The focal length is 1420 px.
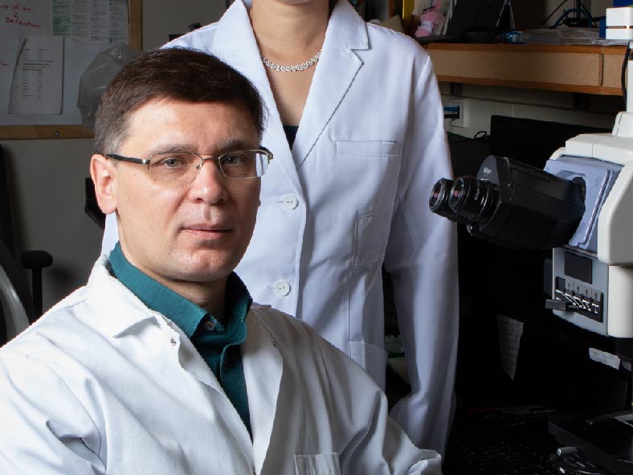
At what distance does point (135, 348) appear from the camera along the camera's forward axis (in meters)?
1.35

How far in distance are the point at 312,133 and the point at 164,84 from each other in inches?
22.8

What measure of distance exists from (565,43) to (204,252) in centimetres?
129

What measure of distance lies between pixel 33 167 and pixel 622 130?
395 cm

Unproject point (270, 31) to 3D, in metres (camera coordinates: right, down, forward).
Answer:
(-0.06, -0.29, 1.99)

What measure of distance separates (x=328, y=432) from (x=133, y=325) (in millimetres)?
261

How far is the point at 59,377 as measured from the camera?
1.29 m

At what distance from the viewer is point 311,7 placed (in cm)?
198

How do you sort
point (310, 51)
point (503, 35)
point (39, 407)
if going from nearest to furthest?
point (39, 407) → point (310, 51) → point (503, 35)

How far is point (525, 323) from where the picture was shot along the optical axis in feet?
7.61

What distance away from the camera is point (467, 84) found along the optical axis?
3.72 metres

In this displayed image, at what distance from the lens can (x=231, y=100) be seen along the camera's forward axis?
1.39m

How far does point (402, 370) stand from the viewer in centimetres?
255

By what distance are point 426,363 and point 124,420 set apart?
76cm

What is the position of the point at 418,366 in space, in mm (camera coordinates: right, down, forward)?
(143, 181, 1979)

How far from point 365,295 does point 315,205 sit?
0.14m

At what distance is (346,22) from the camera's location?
2.02 m

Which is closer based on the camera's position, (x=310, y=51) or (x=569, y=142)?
(x=569, y=142)

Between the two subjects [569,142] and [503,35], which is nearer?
[569,142]

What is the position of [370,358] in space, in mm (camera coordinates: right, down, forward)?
(77, 170, 1988)

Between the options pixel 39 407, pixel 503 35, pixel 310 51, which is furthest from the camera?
pixel 503 35

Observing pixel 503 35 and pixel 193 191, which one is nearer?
pixel 193 191

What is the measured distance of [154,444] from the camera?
1297 millimetres
